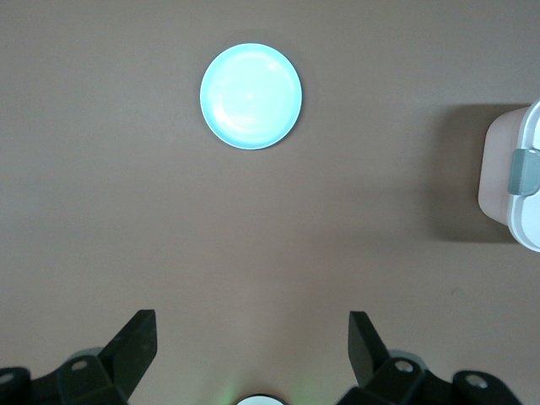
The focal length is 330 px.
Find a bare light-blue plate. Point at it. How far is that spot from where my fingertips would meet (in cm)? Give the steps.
Where the fingertips would meet: pixel (252, 329), depth ≈ 16.4 cm
Bare light-blue plate: pixel (251, 96), depth ≈ 60.0 cm
Ahead = object depth − fingertip depth = 60.0 − 16.4 = 43.6 cm
Right of the fingertips ≈ -2.9 cm
Down from the fingertips ≈ -26.4 cm
Total distance = √(ahead² + right² + down²) = √(43.6² + (-2.9)² + (-26.4)²) = 51.1 cm
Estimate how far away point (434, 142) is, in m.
0.604
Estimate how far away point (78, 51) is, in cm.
61.0
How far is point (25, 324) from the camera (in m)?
0.723
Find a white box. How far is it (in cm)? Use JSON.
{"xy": [516, 180], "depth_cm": 46.2}
